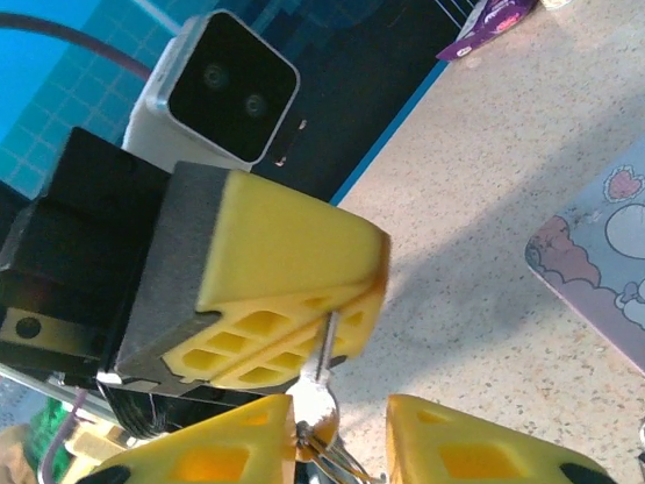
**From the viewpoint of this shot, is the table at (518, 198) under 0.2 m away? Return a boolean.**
false

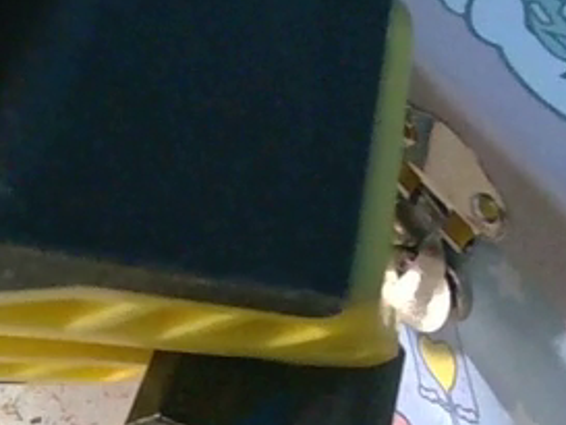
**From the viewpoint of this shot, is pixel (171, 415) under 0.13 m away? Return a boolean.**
true

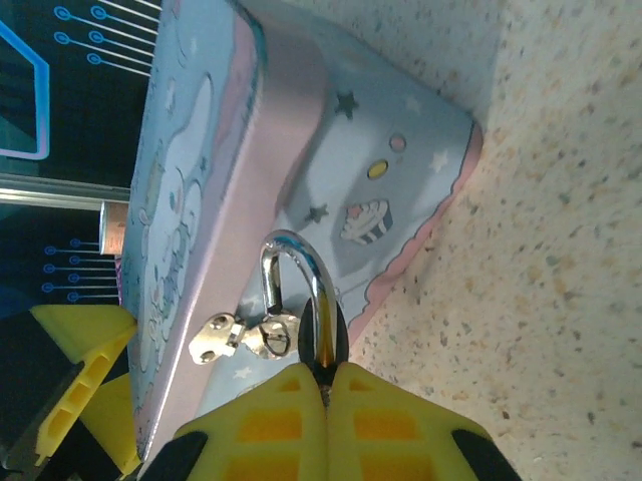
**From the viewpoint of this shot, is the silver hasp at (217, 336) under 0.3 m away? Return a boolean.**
true

